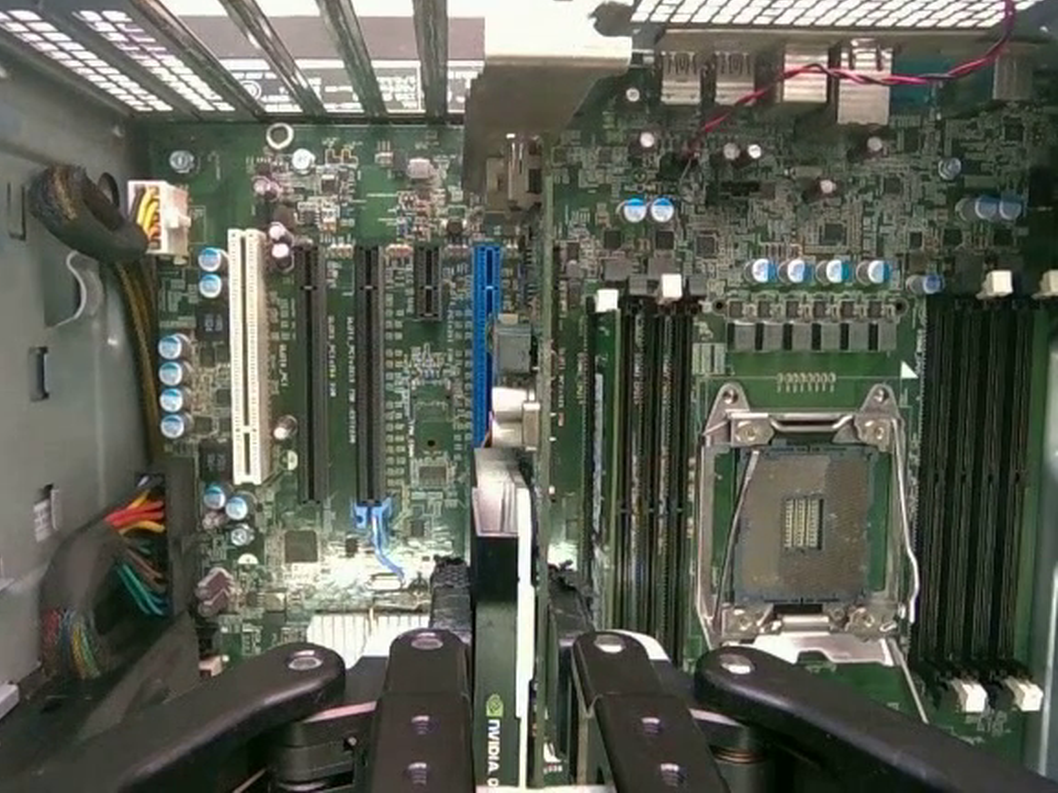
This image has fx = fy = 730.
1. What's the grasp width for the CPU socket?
7.9 centimeters wide.
